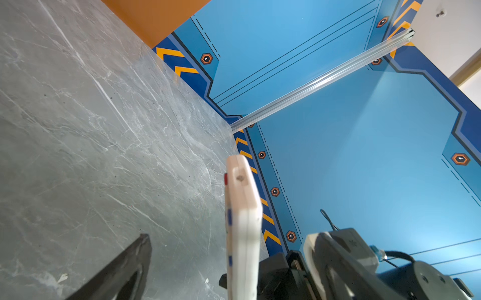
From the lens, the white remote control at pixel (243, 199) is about 8cm away.
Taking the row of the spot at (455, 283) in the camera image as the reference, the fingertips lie above it.
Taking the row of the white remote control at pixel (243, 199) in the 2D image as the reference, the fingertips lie below it.
